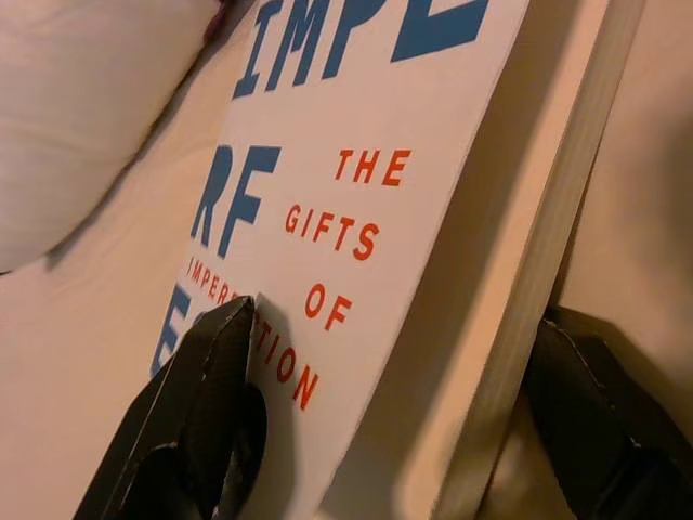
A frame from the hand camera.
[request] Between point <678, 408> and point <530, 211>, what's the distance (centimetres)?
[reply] about 4.1 cm
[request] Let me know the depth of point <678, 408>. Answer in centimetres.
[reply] about 7.5 cm
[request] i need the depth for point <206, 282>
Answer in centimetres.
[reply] about 15.5 cm
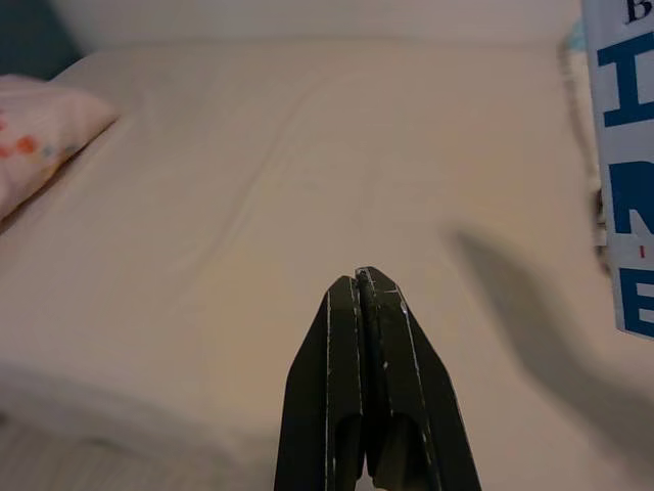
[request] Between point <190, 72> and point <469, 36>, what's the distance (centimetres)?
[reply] about 59.1 cm
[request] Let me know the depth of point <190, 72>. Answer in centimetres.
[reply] about 90.2 cm
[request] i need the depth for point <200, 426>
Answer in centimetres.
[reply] about 39.4 cm
